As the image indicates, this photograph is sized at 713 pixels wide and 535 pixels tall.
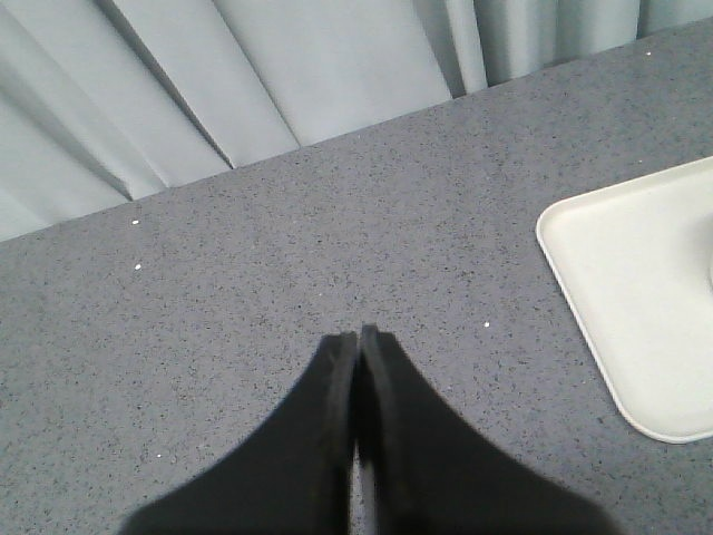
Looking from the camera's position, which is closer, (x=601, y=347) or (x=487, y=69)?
(x=601, y=347)

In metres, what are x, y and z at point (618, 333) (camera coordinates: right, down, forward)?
(0.196, 0.068, 0.412)

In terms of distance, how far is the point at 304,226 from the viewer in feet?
1.91

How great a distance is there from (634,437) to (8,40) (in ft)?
2.08

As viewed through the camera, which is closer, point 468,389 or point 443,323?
point 468,389

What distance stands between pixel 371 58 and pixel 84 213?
0.41 metres

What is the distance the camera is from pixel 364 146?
2.085 ft

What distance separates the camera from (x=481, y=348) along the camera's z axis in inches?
17.22

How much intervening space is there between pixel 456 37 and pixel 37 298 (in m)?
0.56

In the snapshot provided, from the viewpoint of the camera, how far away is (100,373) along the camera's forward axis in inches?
21.11

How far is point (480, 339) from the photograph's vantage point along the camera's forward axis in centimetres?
44.2

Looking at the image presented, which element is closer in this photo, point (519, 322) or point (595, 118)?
point (519, 322)

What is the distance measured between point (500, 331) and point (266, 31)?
375mm

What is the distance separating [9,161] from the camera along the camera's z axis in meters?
0.63

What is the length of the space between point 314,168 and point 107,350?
291mm

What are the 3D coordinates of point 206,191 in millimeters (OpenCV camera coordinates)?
(-183, -63, 666)

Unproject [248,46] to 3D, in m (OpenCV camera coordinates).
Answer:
(-0.113, -0.204, 0.571)

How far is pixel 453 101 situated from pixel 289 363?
358 millimetres

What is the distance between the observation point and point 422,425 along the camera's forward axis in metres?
0.08

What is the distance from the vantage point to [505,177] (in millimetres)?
543

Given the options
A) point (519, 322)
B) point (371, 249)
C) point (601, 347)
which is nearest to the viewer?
point (601, 347)

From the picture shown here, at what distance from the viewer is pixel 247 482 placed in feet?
0.21

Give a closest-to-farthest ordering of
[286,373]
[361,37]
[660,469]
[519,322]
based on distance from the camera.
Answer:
[660,469] < [519,322] < [286,373] < [361,37]
